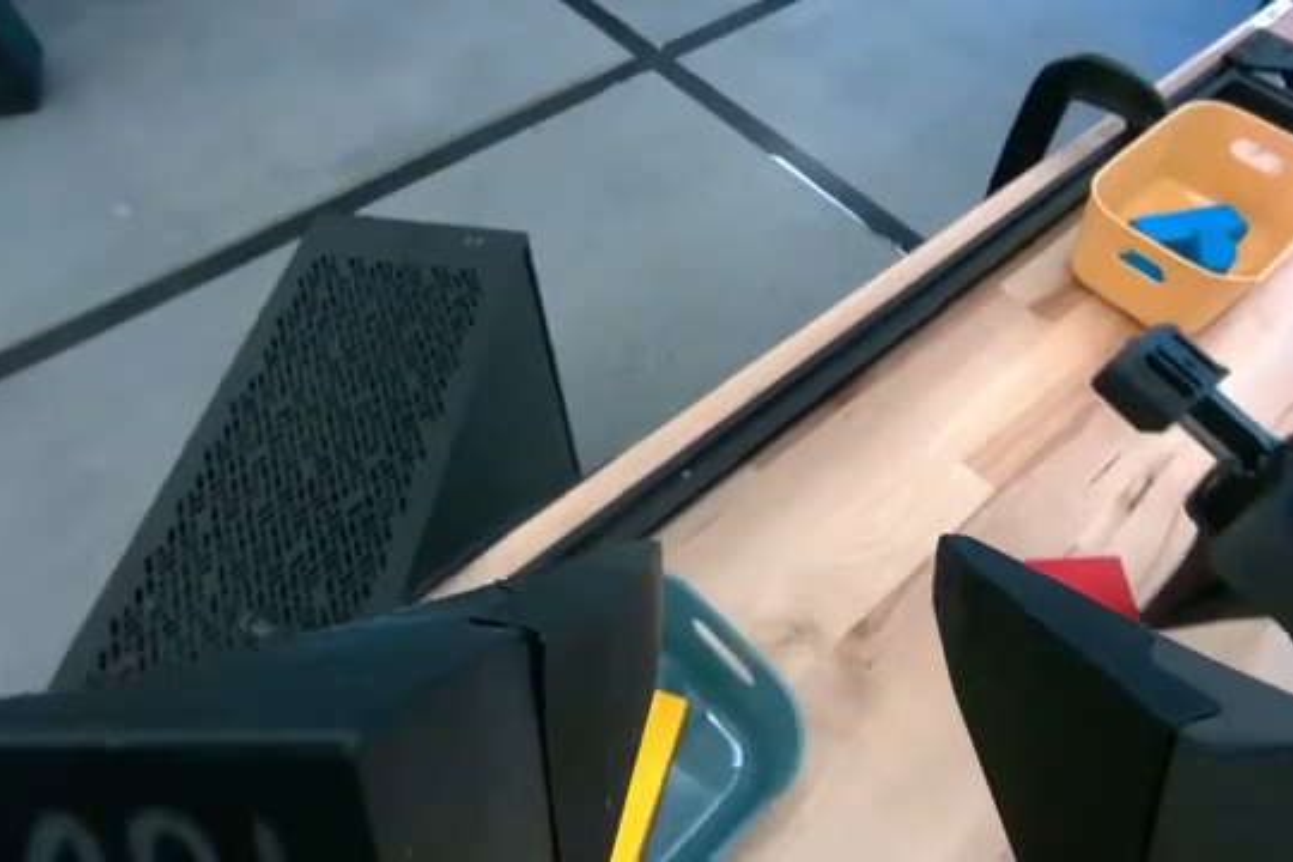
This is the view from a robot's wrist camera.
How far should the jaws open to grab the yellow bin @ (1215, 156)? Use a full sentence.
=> Measured across, the yellow bin @ (1215, 156) comes to 116 millimetres.
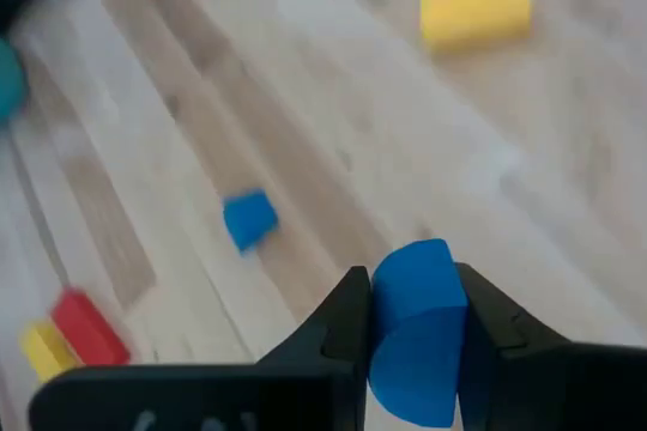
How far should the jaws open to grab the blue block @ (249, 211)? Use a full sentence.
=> Measured across, the blue block @ (249, 211) comes to 34 millimetres.
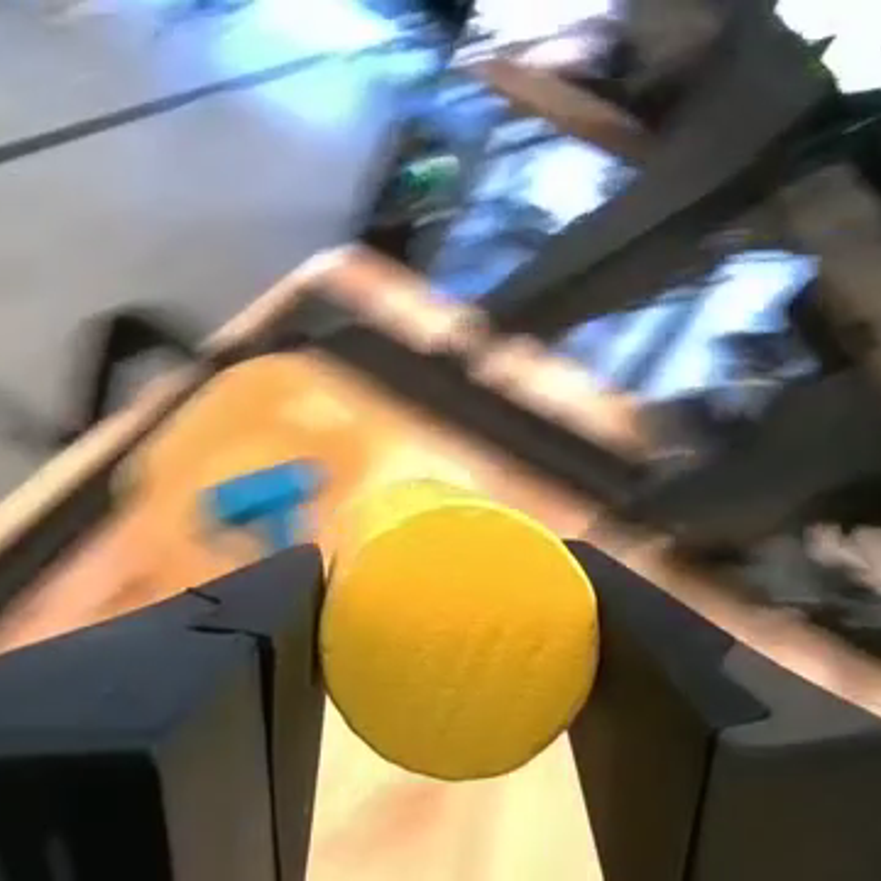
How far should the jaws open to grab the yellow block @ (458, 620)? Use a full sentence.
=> Measured across, the yellow block @ (458, 620) comes to 29 millimetres.
